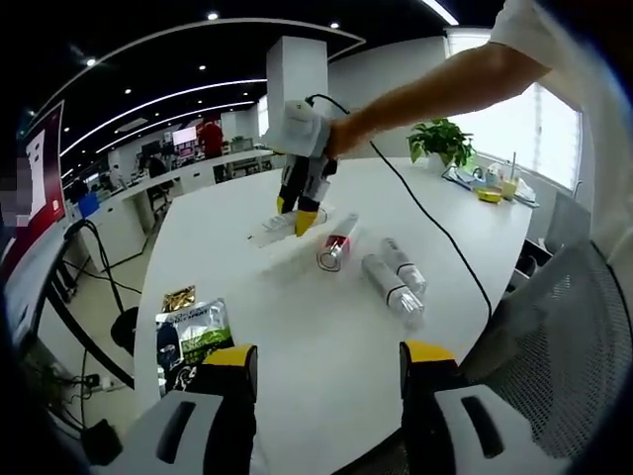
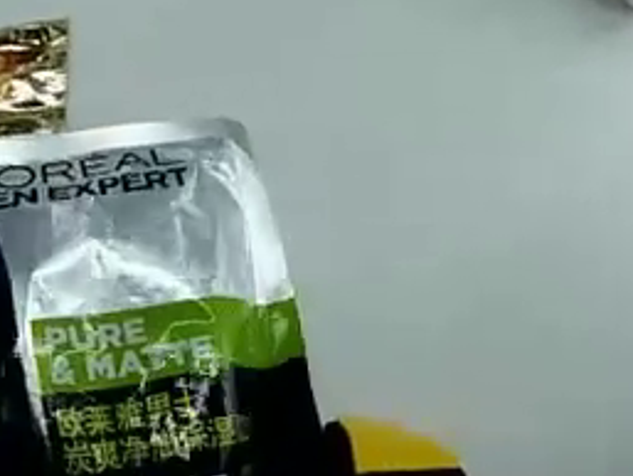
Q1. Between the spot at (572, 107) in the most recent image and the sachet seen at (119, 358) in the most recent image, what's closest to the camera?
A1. The sachet seen at (119, 358) in the most recent image

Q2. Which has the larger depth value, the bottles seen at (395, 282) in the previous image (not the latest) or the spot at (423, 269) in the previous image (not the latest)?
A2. The spot at (423, 269) in the previous image (not the latest)

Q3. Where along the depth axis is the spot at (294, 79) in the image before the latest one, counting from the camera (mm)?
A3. 2067 mm

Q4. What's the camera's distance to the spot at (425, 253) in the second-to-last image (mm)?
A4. 361 mm

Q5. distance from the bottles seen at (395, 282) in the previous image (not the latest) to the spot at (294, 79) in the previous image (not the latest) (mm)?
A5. 2978 mm

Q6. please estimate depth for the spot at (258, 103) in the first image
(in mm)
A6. 5000 mm

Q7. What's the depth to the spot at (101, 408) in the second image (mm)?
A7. 107 mm

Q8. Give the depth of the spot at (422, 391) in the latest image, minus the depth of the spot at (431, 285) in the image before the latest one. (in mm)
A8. -148 mm

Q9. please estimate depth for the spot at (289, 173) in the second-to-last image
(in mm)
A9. 321 mm

